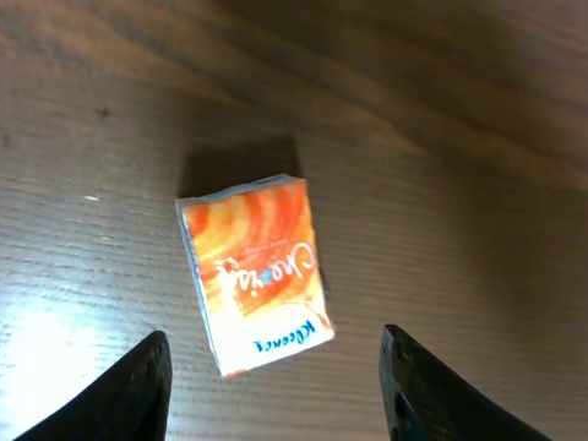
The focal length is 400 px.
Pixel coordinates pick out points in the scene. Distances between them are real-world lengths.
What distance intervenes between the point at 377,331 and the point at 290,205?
0.096 metres

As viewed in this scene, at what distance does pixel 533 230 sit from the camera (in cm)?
23.9

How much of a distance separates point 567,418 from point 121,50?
1.106 feet

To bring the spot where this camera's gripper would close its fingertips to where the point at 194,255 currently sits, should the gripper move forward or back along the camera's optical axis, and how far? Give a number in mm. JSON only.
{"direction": "forward", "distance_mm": 54}

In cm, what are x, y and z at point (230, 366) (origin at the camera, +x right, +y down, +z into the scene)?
(-2.6, 5.9, 15.9)

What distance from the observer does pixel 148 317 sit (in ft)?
0.569

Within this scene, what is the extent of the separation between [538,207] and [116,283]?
23.2 cm

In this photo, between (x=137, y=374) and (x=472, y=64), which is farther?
(x=472, y=64)

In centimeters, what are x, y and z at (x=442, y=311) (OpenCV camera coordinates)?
(8.2, 5.0, 22.6)

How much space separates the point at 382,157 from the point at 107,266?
0.455 feet

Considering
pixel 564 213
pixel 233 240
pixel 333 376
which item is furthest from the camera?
pixel 564 213

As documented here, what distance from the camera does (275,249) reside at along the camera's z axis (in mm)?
158

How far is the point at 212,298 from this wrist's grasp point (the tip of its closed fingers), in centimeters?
6.3

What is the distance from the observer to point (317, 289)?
168 mm

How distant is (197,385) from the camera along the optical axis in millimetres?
185

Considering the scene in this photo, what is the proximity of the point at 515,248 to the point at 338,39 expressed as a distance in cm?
15.4

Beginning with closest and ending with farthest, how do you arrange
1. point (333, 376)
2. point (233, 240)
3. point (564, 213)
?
point (233, 240) → point (333, 376) → point (564, 213)

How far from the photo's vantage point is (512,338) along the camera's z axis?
24.5cm

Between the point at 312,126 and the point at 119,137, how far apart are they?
8.6 cm

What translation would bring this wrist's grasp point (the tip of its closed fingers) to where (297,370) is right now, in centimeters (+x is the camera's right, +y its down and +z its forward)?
(0.8, 4.1, 10.6)

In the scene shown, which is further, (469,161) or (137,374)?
(469,161)

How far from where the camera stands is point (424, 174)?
0.689 ft

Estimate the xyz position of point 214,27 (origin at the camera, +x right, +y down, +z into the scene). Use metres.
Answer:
(-0.034, -0.082, 0.167)

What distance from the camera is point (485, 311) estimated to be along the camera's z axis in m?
0.235

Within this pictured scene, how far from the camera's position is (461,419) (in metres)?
0.059

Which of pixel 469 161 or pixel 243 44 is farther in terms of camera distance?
pixel 469 161

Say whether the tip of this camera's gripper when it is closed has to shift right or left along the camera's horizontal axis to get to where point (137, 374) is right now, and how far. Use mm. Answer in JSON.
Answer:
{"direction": "left", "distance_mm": 22}
